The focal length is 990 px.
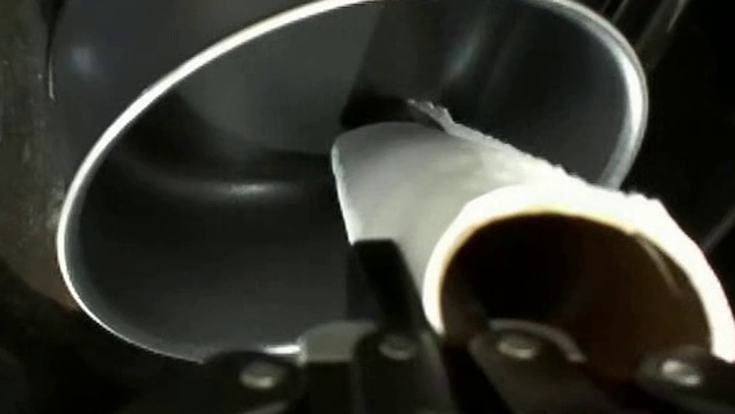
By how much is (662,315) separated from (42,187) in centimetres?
31.5

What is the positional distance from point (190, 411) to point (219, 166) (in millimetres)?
299

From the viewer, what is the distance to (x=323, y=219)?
0.428 m

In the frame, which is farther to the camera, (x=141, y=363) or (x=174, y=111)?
(x=141, y=363)

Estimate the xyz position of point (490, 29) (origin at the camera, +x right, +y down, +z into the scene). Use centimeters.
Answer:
(4.4, -6.5, 37.5)

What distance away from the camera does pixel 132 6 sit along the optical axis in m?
0.290

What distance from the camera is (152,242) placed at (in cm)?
37.9

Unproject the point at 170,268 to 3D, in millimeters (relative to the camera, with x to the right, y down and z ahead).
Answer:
(-77, 24, 383)

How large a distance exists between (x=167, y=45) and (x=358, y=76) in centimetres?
13.1

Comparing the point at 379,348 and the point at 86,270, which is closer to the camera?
the point at 379,348

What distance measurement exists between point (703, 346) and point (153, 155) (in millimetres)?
266

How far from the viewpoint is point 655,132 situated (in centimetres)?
45.3

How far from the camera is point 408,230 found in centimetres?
17.6

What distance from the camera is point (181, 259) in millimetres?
388

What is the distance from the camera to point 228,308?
0.393m

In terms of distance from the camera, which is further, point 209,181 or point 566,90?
point 209,181

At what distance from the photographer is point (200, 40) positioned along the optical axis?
263 mm

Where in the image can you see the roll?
[419,179]
